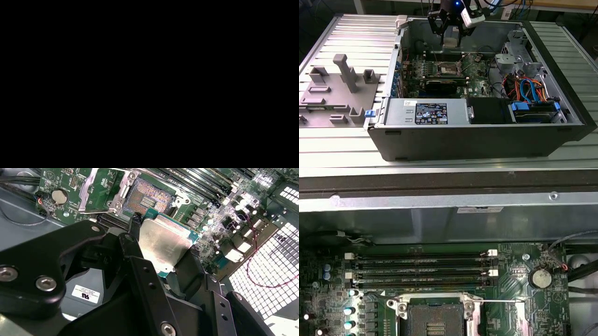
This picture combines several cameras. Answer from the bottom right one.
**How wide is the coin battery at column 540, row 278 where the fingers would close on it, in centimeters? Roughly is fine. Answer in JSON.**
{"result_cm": 2}

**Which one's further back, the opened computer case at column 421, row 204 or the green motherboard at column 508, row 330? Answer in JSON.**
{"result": "green motherboard"}

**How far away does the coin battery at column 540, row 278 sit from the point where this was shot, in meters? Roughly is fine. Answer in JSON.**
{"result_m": 0.28}

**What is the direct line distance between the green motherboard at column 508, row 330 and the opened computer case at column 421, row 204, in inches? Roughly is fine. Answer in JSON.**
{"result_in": 8}

